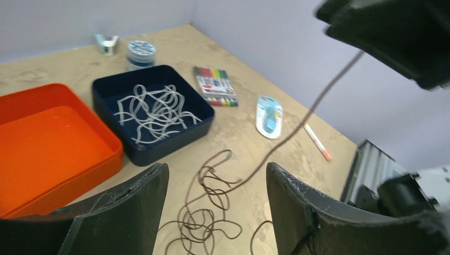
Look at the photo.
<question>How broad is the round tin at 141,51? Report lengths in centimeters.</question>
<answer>6.1 centimeters</answer>
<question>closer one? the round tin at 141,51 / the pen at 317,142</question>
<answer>The round tin</answer>
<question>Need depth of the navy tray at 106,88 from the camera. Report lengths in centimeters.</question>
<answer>45.7 centimeters</answer>
